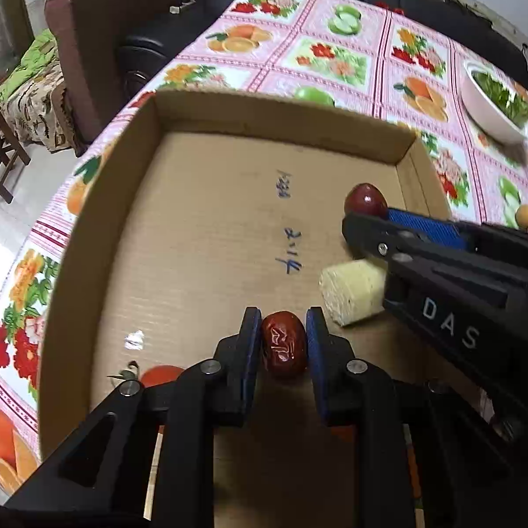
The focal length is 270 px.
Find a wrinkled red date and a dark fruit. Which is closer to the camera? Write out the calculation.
Wrinkled red date: pixel (285, 356), depth ≈ 10.7 cm
Dark fruit: pixel (363, 198), depth ≈ 14.2 cm
Comparison: 10.7 < 14.2
Closer: wrinkled red date
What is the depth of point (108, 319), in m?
0.119
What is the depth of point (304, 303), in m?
0.140
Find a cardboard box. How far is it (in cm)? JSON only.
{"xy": [185, 230], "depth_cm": 14.9}
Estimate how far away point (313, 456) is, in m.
0.104
